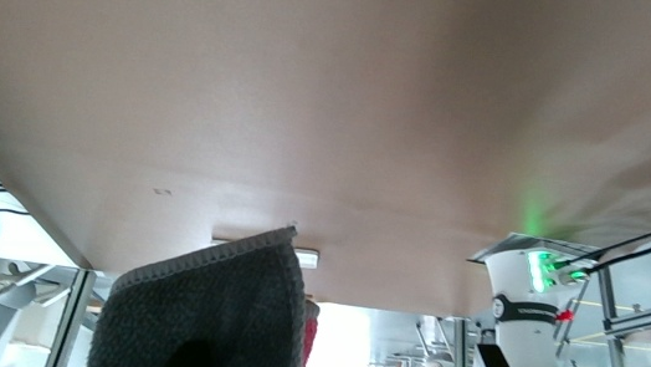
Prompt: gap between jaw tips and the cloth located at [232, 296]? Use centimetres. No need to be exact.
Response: Looks like 4 cm.

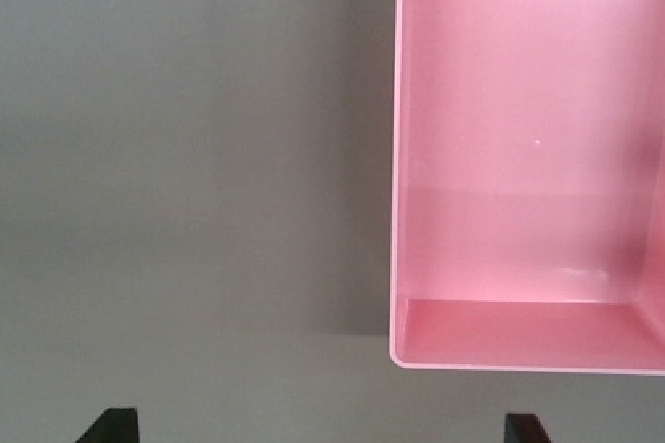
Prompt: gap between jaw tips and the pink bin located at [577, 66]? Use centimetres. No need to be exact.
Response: Looks like 43 cm.

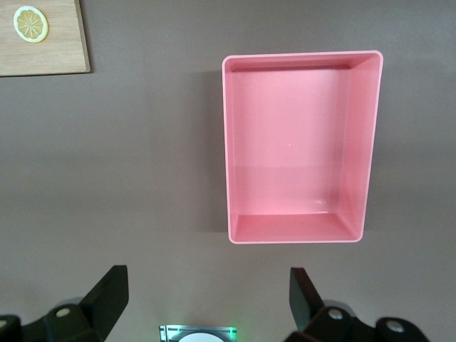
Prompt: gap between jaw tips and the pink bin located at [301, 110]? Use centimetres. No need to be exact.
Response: Looks like 43 cm.

